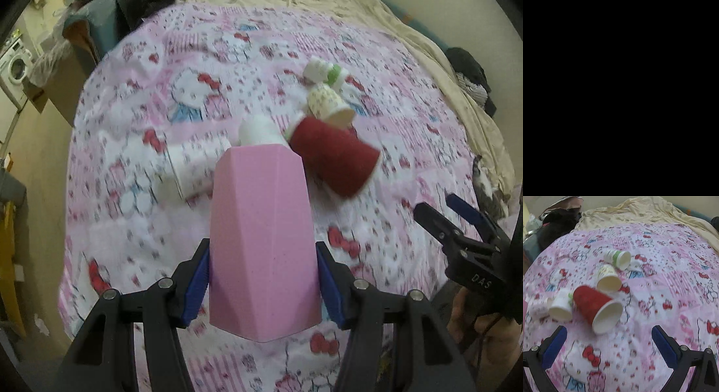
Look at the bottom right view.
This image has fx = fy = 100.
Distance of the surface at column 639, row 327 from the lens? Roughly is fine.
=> Depth: 24 cm.
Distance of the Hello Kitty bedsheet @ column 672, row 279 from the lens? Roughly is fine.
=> Depth: 31 cm.
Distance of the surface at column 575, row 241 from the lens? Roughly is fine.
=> Depth: 57 cm.
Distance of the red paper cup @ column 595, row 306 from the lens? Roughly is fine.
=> Depth: 20 cm.
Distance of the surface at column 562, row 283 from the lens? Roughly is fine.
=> Depth: 36 cm.
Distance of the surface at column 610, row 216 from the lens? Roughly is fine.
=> Depth: 91 cm.
